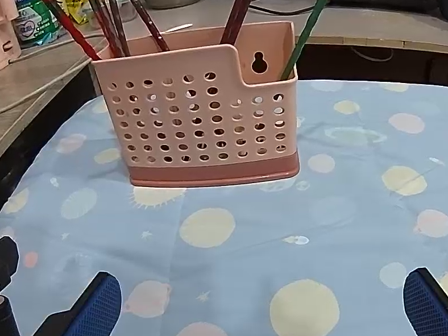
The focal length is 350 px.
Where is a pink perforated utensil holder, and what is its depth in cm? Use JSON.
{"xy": [202, 112], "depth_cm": 31.0}
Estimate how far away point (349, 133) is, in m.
0.415
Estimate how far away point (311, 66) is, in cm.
69.0
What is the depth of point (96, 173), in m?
0.389
